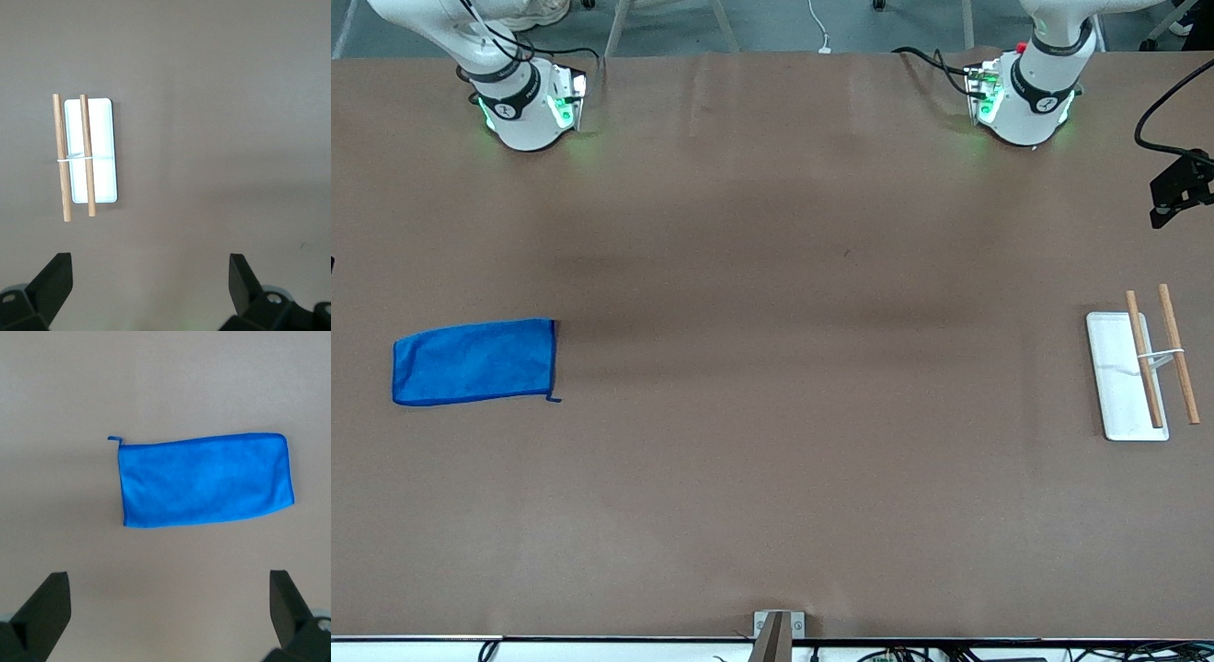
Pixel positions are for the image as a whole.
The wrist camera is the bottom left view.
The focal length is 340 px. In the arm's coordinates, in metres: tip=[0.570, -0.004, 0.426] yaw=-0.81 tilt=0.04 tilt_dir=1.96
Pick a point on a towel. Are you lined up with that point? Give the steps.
Towel: at (208, 479)
Going straight down, the gripper lands at: (192, 462)
Offset right in the image ≈ 0.026 m
Offset up in the image ≈ -0.029 m
Image right, in the arm's axes = (cos(yaw), sin(yaw)) = (cos(-0.81), sin(-0.81)) = (0.689, -0.724)
Image up, in the arm's axes = (-sin(yaw), cos(yaw)) = (0.724, 0.689)
Move = offset right * image right + offset up * image up = 0.026 * (0.689, -0.724) + (-0.029) * (0.724, 0.689) = (-0.003, -0.039) m
Goal = tip + move = (0.570, -0.004) + (-0.003, -0.039) = (0.567, -0.043) m
Length of the move = sqrt((-0.003)^2 + (-0.039)^2) = 0.039 m
Lined up (within 0.02 m)? 0.039 >= 0.02, so no
